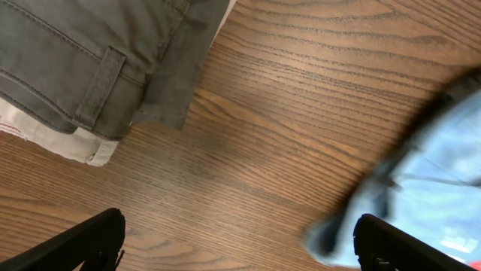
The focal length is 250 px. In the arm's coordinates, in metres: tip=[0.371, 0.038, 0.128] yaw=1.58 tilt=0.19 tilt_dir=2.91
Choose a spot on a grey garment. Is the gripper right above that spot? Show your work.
Grey garment: at (86, 48)
Going straight down, the gripper lands at: (234, 133)
Error right in the picture ≈ -0.080 m
Error up in the picture ≈ 0.068 m
Picture right, in the arm's axes = (cos(yaw), sin(yaw)) = (cos(1.58), sin(1.58)) = (-0.009, 1.000)
Picture up, in the arm's axes = (-sin(yaw), cos(yaw)) = (-1.000, -0.009)
Move = error right × picture right + error up × picture up = -0.080 × (-0.009, 1.000) + 0.068 × (-1.000, -0.009) = (-0.067, -0.081) m
New position = tip + move = (0.371, 0.038) + (-0.067, -0.081) = (0.304, -0.043) m
Distance to move = √((-0.067)² + (-0.081)²) = 0.105 m
Lined up (within 0.02 m)? 0.105 ≥ 0.02, so no
